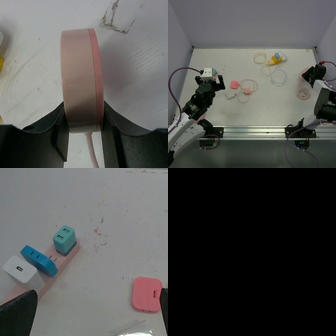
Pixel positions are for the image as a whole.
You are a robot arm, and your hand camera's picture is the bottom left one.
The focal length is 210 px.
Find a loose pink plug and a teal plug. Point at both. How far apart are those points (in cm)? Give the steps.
Loose pink plug: at (146, 295), depth ≈ 39.0 cm
Teal plug: at (64, 238), depth ≈ 38.0 cm
Offset across the image ≈ 18.3 cm
Depth offset = 39.0 − 38.0 = 1.0 cm
Straight-line distance = √(offset across the image² + depth offset²) = √(18.3² + 1.0²) = 18.3 cm
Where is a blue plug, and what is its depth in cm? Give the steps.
Position in the image: (38, 260)
Edge pixels: (22, 249), (57, 272)
Span in pixels = √((57 − 22)² + (272 − 249)²) = 42 px
Actual span ≈ 7.0 cm
Distance from the camera = focal length × actual span ÷ span in pixels = 210 × 7.0 ÷ 42 = 35.0 cm
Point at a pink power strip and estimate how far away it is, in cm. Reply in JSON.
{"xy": [60, 262], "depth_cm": 40.7}
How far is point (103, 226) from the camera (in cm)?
48.8
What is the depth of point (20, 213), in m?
0.499
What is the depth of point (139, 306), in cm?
37.9
